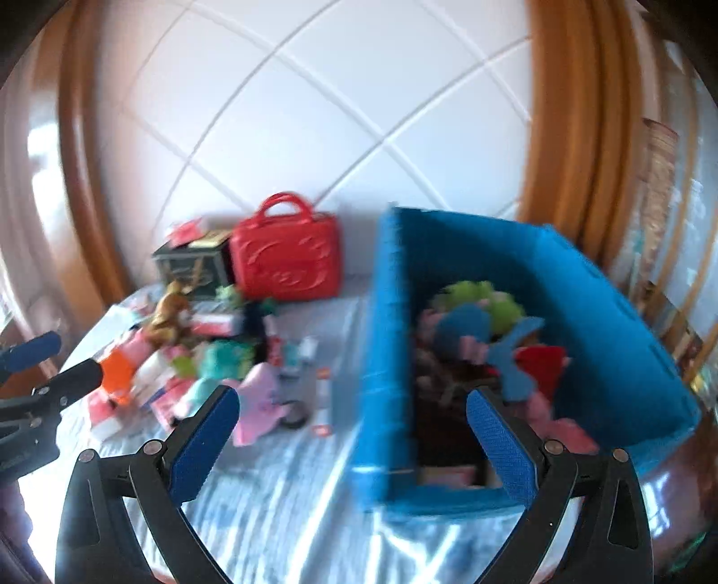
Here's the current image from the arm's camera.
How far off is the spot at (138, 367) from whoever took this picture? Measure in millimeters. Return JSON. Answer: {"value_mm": 475}
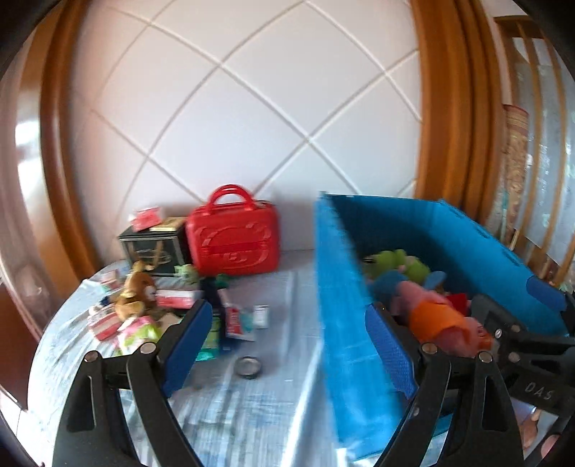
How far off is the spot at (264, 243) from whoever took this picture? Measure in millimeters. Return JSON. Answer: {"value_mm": 690}
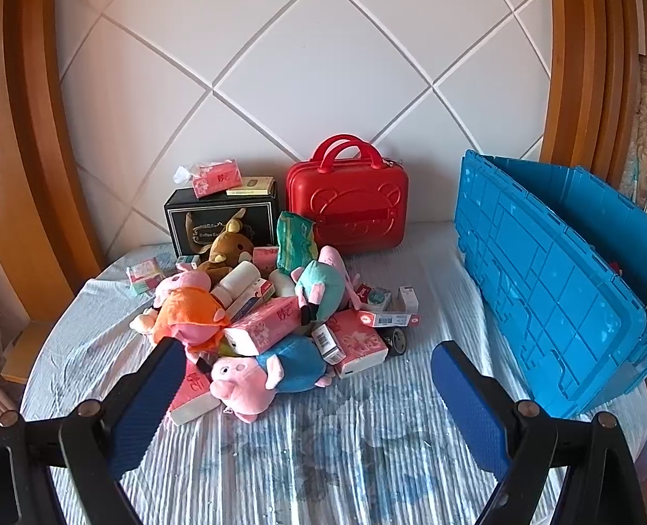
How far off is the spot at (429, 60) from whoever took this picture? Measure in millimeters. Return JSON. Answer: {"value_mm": 337}
